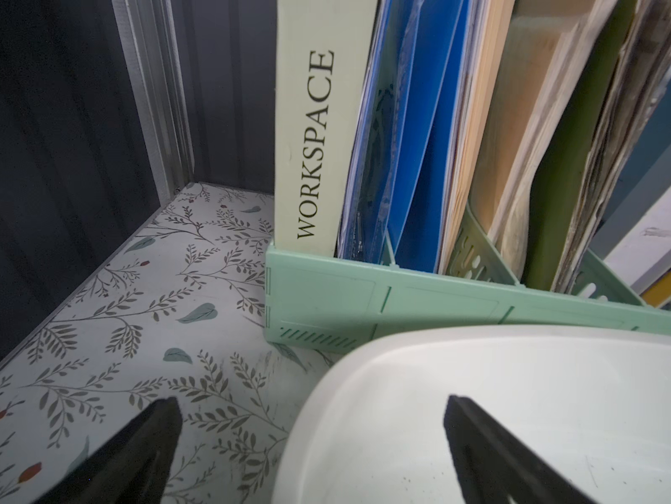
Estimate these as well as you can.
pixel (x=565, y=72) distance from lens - 6.4 inches.
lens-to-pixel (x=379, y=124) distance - 6.4 inches.
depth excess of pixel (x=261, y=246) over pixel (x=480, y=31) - 6.4 inches.
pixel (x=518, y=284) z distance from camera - 7.6 inches.
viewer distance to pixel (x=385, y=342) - 5.6 inches.
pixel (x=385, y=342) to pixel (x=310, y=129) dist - 4.1 inches.
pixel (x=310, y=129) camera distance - 5.5 inches.
